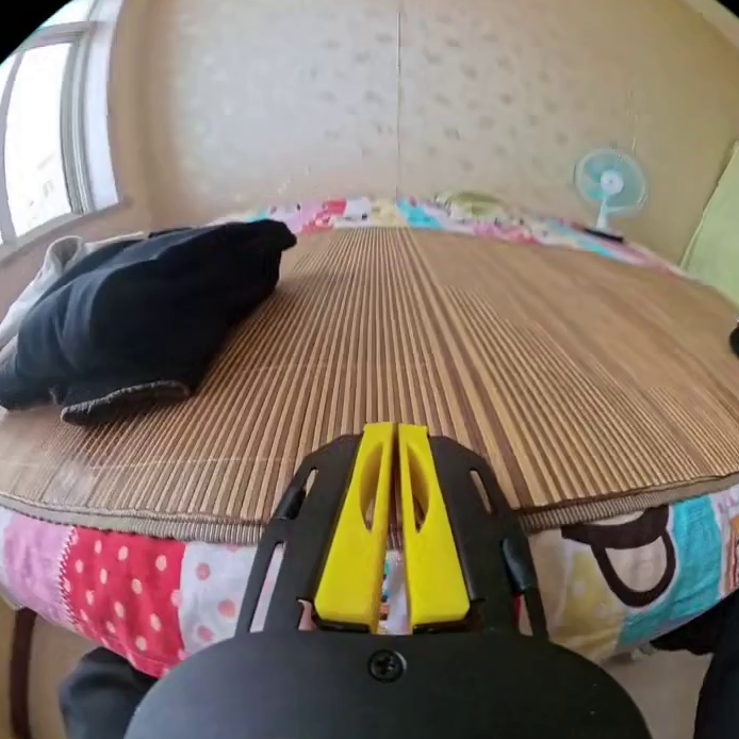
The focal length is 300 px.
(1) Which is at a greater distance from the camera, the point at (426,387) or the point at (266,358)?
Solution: The point at (266,358).
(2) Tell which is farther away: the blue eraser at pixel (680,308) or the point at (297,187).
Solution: I don't see any blue eraser in this image.
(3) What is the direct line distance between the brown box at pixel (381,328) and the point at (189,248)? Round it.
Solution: I can't tell, because I don't see any brown box.
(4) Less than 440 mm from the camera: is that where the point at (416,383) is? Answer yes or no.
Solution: Yes.
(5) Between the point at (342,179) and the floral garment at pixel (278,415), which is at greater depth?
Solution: This photo doesn't show any floral garment.
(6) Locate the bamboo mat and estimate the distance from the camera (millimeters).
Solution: (482,358), 255 mm
